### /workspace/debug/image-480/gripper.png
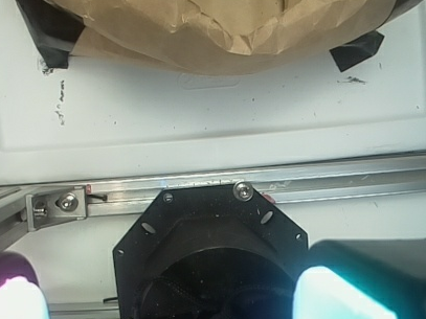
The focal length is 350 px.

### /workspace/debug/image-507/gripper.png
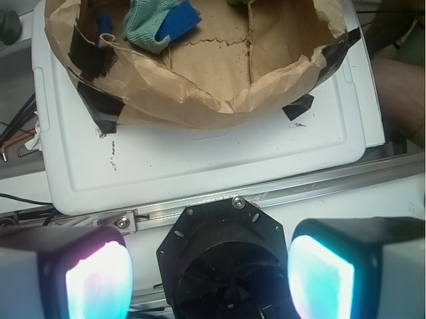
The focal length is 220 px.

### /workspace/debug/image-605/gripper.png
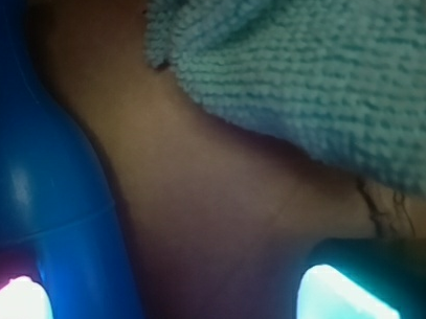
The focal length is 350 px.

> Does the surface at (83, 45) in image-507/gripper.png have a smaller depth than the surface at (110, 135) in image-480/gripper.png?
yes
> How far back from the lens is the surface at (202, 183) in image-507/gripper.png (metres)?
about 0.239 meters
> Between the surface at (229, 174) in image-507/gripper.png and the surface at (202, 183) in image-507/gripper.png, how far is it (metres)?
about 0.031 meters
